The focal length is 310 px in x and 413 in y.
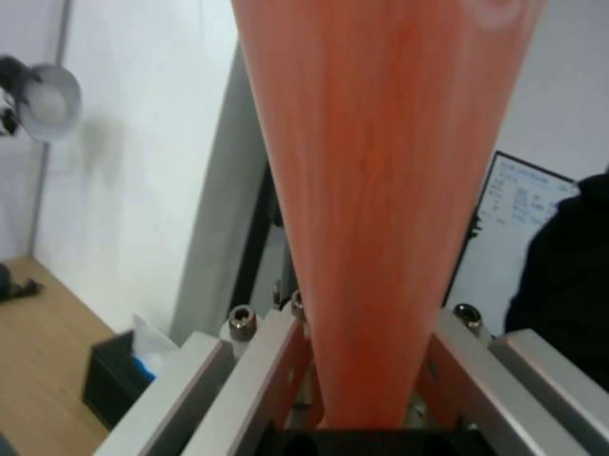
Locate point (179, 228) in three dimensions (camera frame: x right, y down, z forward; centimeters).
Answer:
(-28.4, 0.5, 70.2)

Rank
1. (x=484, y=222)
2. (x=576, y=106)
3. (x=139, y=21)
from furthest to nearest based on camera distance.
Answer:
(x=484, y=222) → (x=576, y=106) → (x=139, y=21)

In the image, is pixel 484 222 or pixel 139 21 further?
pixel 484 222

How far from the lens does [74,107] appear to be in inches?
26.29

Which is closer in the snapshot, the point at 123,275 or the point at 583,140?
the point at 123,275

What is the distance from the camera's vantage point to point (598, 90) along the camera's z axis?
6.192ft

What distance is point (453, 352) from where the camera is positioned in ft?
0.247

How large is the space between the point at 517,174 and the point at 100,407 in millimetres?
2522

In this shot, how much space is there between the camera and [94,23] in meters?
0.755

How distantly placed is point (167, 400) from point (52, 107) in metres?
0.781

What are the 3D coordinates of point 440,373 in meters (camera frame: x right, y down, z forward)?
(0.036, 0.029, 0.080)

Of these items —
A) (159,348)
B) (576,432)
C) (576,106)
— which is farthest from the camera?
(576,106)

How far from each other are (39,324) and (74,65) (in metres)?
0.492

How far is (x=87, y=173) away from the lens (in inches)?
31.61

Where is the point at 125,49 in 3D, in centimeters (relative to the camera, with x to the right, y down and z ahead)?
(-42.4, -31.5, 72.6)

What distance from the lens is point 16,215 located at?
867 millimetres

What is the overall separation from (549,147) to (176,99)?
2.328 meters

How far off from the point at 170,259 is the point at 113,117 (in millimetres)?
309

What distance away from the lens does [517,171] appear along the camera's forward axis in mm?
2147

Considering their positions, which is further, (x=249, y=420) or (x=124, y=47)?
(x=124, y=47)

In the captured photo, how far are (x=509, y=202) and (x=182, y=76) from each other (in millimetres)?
2311

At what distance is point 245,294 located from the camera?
81.4cm

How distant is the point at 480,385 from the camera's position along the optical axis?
0.067 meters
